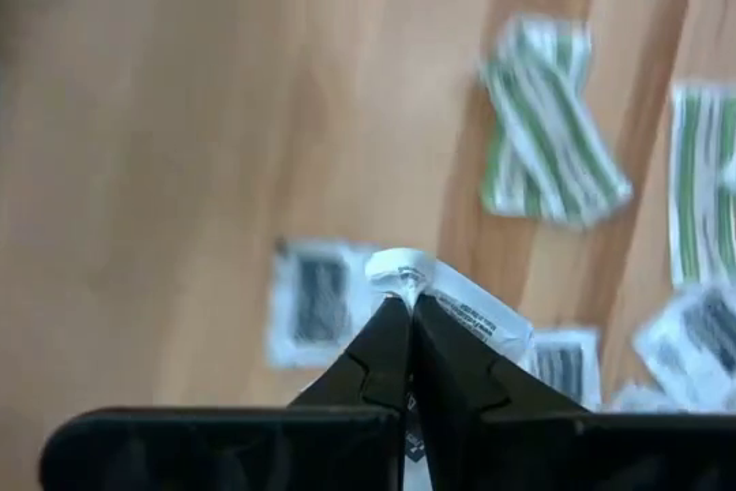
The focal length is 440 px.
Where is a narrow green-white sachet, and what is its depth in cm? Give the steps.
Pixel: (712, 107)
Edges: (705, 282), (710, 84)
Size in pixels = sqrt((710 - 705)^2 + (282 - 84)^2) = 198 px
Physical size ≈ 8.8 cm
Distance from the camera = focal length * physical size / size in pixels = 440 * 8.8 / 198 = 19.6 cm
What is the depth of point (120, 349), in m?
0.18
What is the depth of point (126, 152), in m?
0.17
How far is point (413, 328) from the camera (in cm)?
8.9
